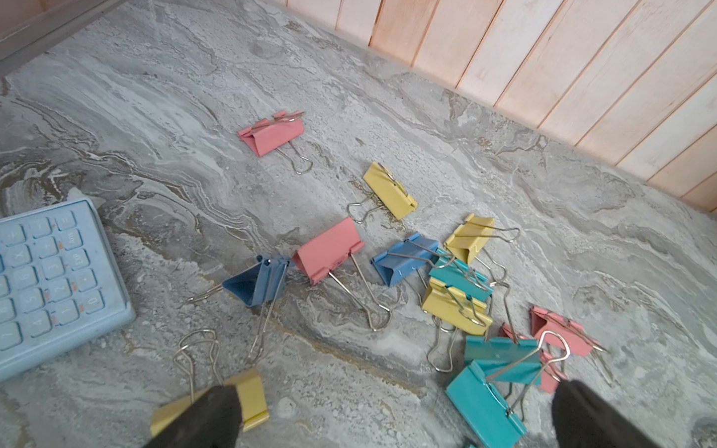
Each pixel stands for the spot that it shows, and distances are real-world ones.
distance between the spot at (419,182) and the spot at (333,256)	0.123 m.
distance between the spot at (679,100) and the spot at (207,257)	0.580 m.
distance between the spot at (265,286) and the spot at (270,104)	0.185 m.
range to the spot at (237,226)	0.252 m.
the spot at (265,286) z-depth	0.200 m.
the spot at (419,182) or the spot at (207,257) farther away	The spot at (419,182).
